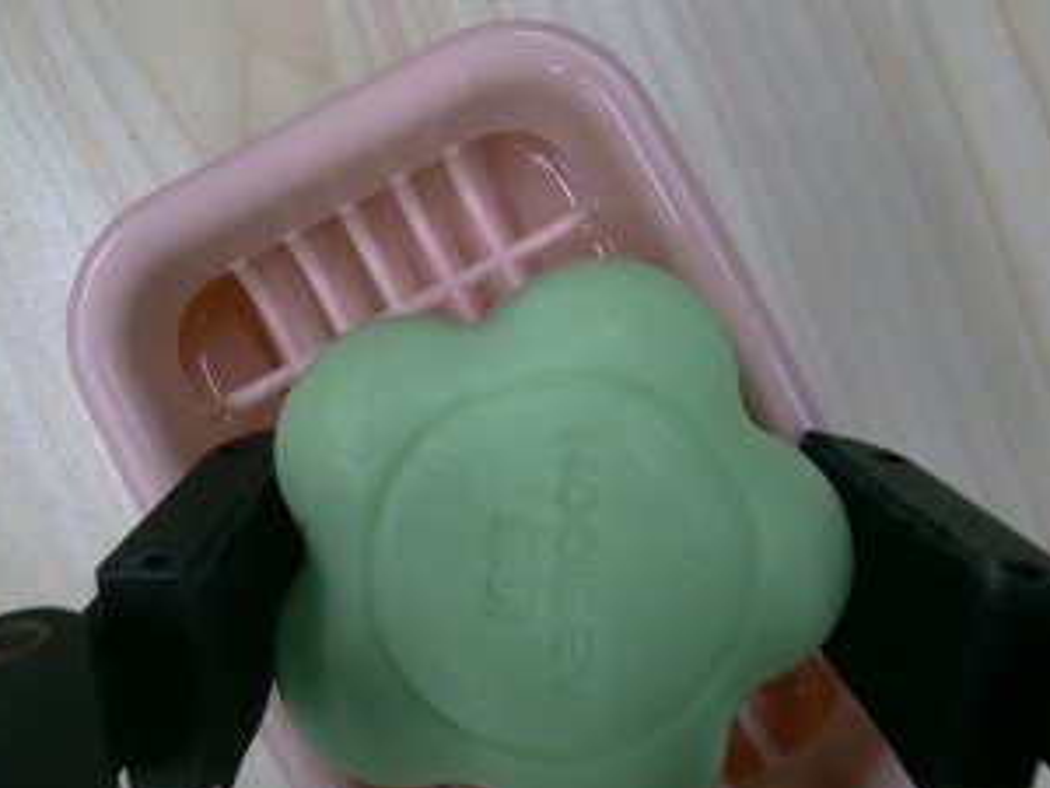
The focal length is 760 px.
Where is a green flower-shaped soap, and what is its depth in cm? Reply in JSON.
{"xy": [579, 569], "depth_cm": 6.5}
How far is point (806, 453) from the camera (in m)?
0.09
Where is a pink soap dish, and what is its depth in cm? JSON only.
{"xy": [505, 169], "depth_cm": 11.0}
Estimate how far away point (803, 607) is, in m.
0.07
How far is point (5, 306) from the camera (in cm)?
13.1
